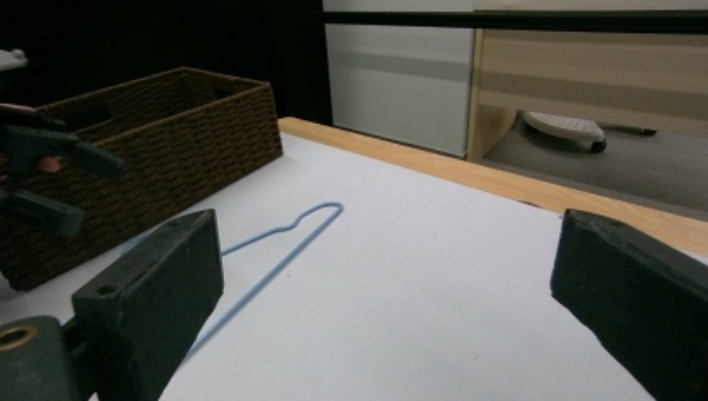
If I drew a straight line from the spot at pixel (207, 206) to the spot at pixel (558, 94), how long would it be in centimetres? Format: JSON
Answer:
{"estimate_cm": 128.9}
Is it the case that the spot at pixel (558, 94) lies farther from the camera than the spot at pixel (207, 206)? Format: JSON
Answer:
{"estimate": true}
How far away from the viewer does the spot at pixel (653, 231) sit in centimetres? Format: JSON
Answer:
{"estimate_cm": 39.4}
Which one is less deep in the scene, the spot at pixel (538, 308) or the spot at pixel (296, 281)? Format: JSON
Answer:
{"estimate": "spot at pixel (538, 308)"}
Let me know the depth of the spot at pixel (677, 228). Measure in centimetres. Format: JSON
Answer:
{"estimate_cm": 39.5}
Has the spot at pixel (463, 318) got more than 80 cm of space between it and the camera? Format: JSON
Answer:
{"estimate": false}
How far is the spot at pixel (463, 318) to the spot at pixel (677, 228) in centimetres? Format: JSON
Answer:
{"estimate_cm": 28.5}
